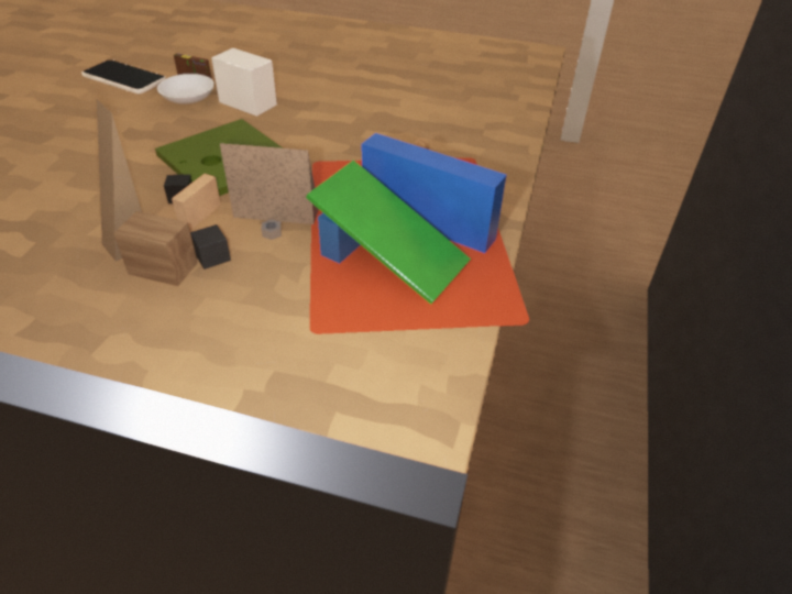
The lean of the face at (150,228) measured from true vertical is 90 degrees.
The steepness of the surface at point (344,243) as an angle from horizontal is 90 degrees.
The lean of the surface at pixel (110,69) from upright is 90 degrees.
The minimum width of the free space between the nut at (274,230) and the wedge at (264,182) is 13 millimeters.
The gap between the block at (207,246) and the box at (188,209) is 52 millimeters.
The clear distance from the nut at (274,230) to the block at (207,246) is 55 millimeters.
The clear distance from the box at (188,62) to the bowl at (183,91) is 9 millimeters.
